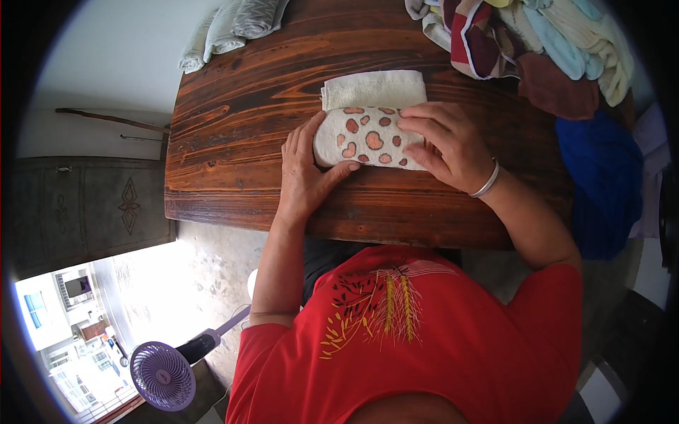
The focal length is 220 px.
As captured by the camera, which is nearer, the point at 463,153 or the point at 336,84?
the point at 463,153

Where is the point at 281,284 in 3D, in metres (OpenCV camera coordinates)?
(-0.097, 0.105, 0.322)

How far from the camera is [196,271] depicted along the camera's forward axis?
1542 mm

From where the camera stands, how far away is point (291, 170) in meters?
0.282

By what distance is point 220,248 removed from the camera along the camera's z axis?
137.9 centimetres

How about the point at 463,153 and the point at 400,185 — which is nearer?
the point at 463,153

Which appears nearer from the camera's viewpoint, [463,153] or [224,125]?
[463,153]

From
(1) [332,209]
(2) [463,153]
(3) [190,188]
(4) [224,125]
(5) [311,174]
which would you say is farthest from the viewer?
(3) [190,188]

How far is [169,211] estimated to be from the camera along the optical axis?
1.461 feet

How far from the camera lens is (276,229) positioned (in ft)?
1.022

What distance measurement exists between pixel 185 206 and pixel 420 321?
0.525 metres

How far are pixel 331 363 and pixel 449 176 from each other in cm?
24.2

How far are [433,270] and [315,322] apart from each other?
16.2cm

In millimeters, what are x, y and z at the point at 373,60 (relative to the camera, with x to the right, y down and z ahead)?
(50, -266, 295)

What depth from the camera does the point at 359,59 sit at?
299 millimetres

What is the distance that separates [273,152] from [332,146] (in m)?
0.133

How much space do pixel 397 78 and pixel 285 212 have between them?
26.8cm

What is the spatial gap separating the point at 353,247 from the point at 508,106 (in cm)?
42.4

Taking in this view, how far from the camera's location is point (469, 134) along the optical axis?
205 mm

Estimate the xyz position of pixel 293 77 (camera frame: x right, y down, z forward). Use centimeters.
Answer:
(-9.0, -25.4, 32.6)

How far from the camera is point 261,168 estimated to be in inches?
14.04

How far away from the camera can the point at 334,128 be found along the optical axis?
0.853ft

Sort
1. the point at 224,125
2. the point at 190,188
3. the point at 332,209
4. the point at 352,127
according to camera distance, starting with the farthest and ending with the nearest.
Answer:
the point at 190,188 → the point at 224,125 → the point at 332,209 → the point at 352,127
